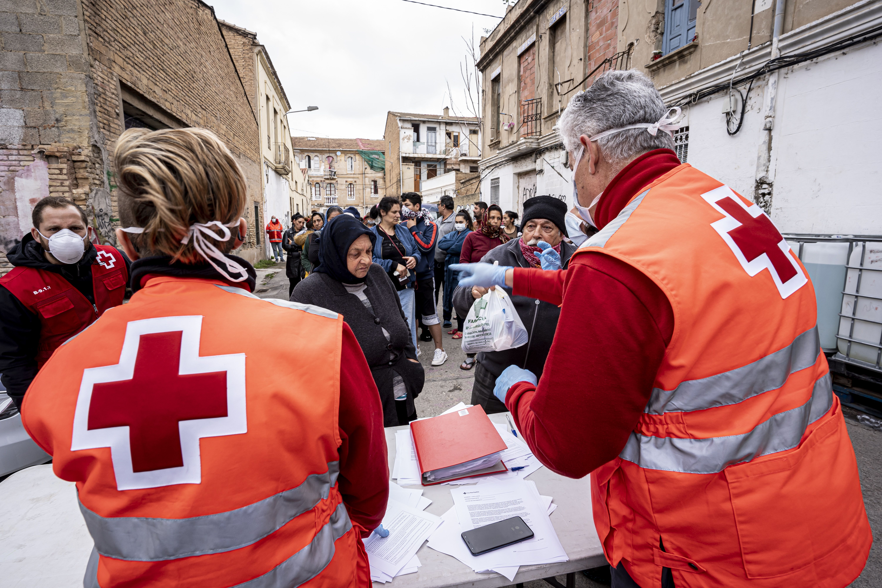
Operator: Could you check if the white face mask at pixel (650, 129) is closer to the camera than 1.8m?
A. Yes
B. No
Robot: A
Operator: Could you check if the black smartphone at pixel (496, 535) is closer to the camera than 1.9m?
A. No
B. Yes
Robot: B
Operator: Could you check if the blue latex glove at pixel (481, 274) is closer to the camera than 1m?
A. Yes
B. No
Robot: B
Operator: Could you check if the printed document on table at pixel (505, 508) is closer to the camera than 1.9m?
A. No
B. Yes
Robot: B
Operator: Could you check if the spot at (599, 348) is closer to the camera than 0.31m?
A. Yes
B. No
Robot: B
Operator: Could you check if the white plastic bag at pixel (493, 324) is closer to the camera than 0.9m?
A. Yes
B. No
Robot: B
